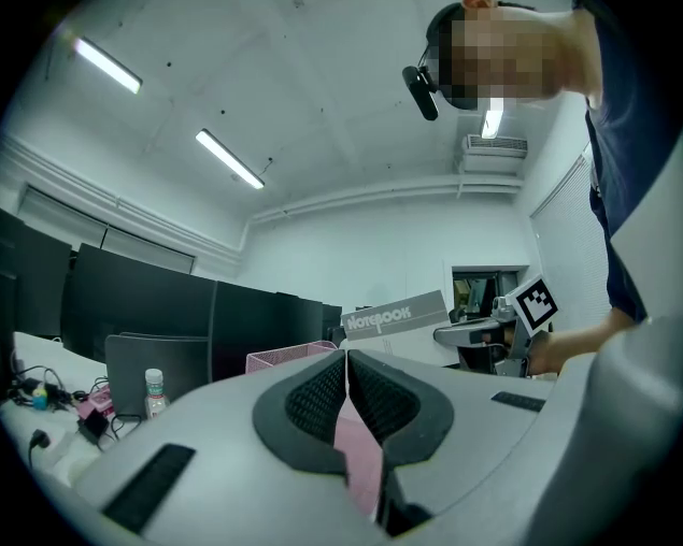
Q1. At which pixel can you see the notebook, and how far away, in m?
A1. (394, 317), 0.27m

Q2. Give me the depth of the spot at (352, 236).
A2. Depth: 2.62m.

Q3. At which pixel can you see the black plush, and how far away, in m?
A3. I can't find the black plush in this picture.

